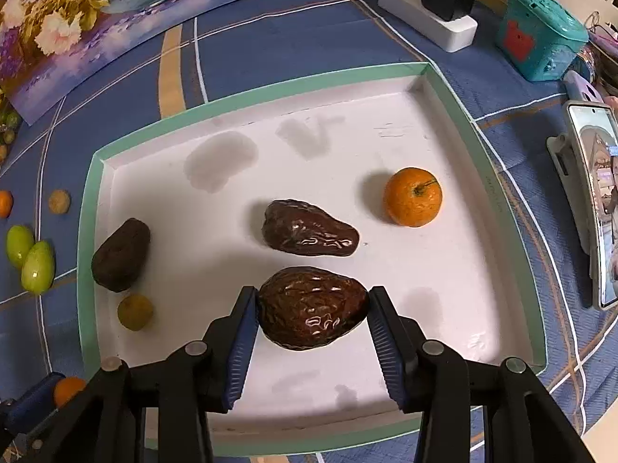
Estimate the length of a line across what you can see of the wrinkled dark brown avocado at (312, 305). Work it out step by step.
Actual size ≈ 3.3 cm
Edge pixels: (310, 266), (316, 348)
Size in pixels = sqrt((316 - 310)^2 + (348 - 266)^2) = 82 px
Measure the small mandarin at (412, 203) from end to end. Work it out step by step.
Actual size ≈ 3.5 cm
Edge pixels: (410, 227), (416, 167)
Size in pixels = sqrt((416 - 410)^2 + (227 - 167)^2) = 60 px
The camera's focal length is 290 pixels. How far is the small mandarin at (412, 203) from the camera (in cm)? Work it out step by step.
Distance = focal length * actual size / size in pixels = 290 * 3.5 / 60 = 16.9 cm
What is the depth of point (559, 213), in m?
0.166
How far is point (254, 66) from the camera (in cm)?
23.7
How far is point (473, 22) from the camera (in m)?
0.211
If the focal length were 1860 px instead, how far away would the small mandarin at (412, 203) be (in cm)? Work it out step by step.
Distance = focal length * actual size / size in pixels = 1860 * 3.5 / 60 = 108.5 cm
